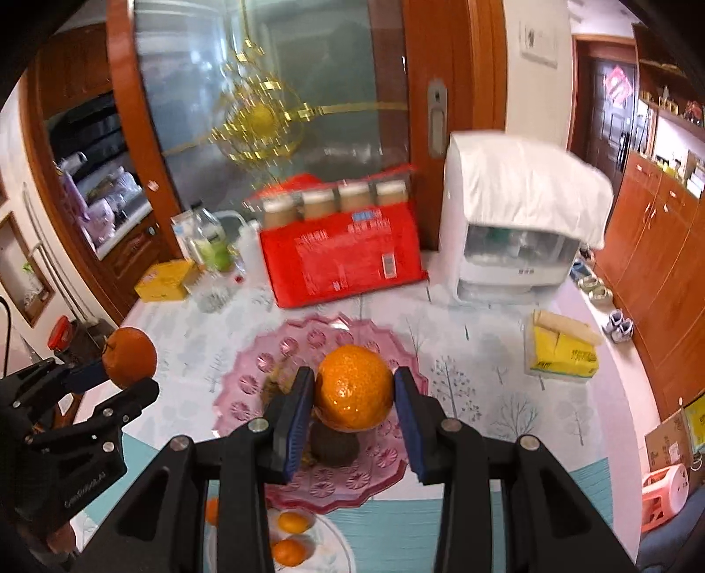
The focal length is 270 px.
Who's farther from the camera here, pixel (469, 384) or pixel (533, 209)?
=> pixel (469, 384)
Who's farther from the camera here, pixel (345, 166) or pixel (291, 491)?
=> pixel (345, 166)
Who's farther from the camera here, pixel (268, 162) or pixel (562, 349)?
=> pixel (268, 162)
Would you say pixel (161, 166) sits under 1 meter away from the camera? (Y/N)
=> Y
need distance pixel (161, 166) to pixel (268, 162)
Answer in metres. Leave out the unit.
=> 0.31
